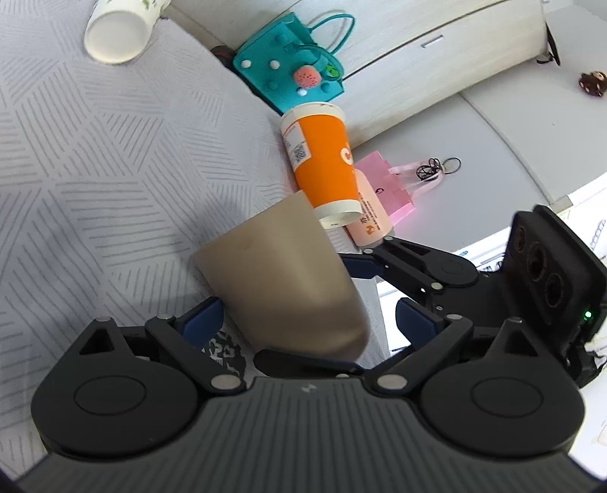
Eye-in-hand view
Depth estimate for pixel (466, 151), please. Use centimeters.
92.9
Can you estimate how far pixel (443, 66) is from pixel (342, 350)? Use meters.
1.184
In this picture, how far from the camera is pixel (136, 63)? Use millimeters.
172
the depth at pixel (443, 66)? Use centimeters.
89.5
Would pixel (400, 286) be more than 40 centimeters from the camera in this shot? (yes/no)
no
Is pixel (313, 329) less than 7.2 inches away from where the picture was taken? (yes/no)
yes
